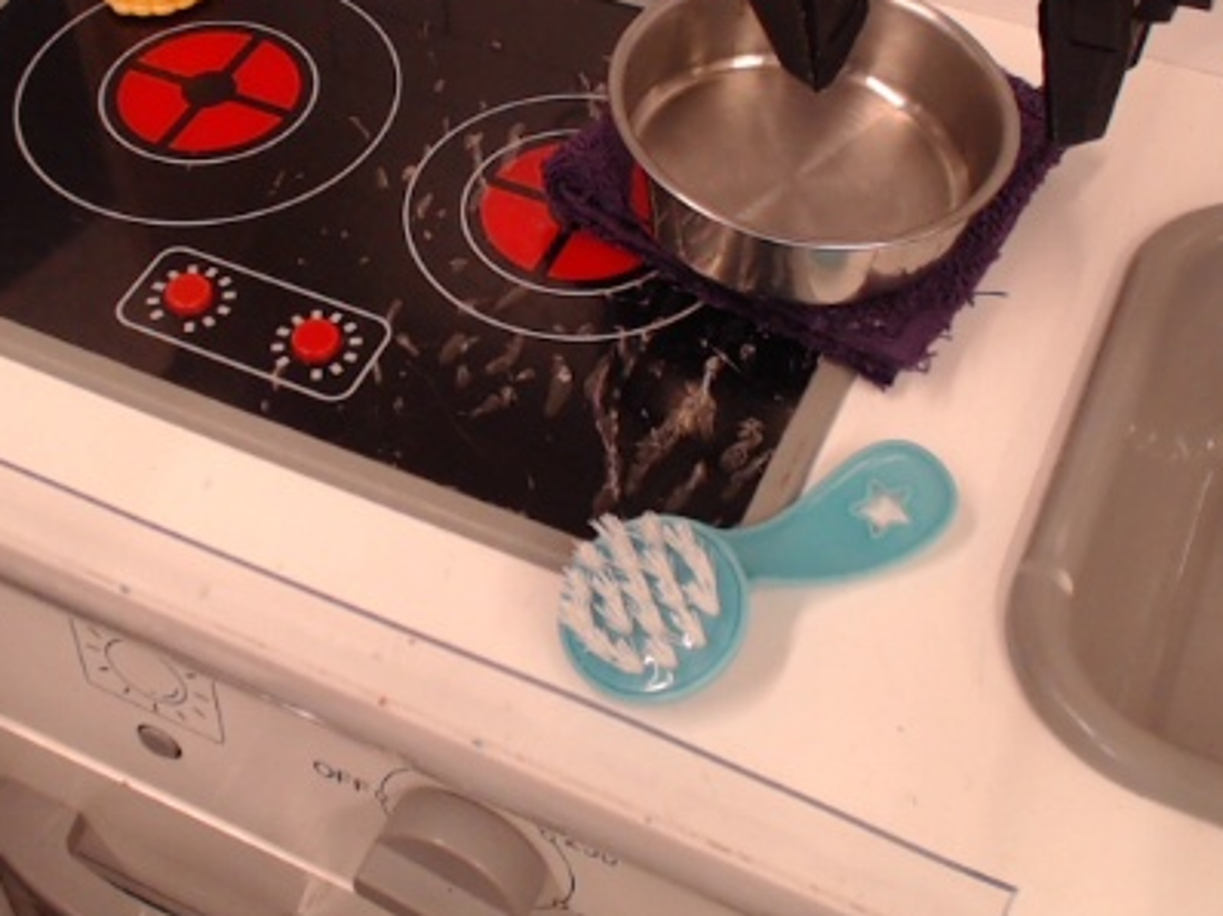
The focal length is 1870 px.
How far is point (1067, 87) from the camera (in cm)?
35.2
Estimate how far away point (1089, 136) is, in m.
0.362
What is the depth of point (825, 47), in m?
0.388
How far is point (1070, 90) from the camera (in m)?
0.352
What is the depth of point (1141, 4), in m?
0.334
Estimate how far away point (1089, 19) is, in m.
0.334
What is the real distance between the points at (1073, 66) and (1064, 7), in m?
0.016
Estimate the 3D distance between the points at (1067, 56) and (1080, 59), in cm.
0.2
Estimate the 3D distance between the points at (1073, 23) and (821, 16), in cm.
6.0
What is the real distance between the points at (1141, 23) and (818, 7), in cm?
6.7
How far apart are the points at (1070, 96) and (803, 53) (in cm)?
5.7
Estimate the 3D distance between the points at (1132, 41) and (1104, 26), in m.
0.007
